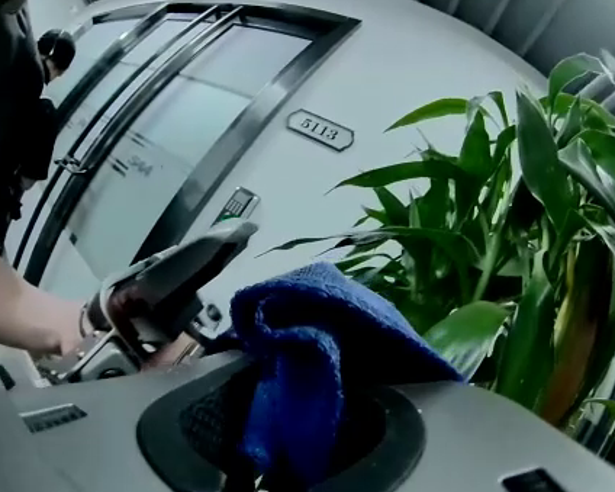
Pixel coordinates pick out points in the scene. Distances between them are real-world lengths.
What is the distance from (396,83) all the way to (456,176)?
0.840m

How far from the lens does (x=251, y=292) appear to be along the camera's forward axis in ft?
0.290

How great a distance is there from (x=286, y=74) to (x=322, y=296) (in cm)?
106.5

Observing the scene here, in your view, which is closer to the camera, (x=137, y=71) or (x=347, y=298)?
(x=347, y=298)

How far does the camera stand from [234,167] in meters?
0.750

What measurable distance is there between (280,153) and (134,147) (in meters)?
0.826

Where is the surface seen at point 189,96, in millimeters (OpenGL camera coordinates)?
(-614, 788, -913)

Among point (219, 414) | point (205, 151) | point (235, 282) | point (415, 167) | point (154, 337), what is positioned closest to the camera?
point (219, 414)

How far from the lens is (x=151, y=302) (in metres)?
0.112

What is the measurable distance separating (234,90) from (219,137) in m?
0.307

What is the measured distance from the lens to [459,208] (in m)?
0.295

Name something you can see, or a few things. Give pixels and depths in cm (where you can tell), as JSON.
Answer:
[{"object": "cloth", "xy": [303, 359]}, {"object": "number plate", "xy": [318, 129], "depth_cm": 76.0}]

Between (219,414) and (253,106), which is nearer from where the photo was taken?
(219,414)

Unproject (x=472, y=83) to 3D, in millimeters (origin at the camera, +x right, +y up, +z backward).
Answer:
(852, 800, -809)

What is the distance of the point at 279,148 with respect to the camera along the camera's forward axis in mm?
753

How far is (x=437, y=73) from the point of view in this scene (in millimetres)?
816

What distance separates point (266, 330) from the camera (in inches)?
3.39

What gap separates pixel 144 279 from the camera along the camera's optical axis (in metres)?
0.109
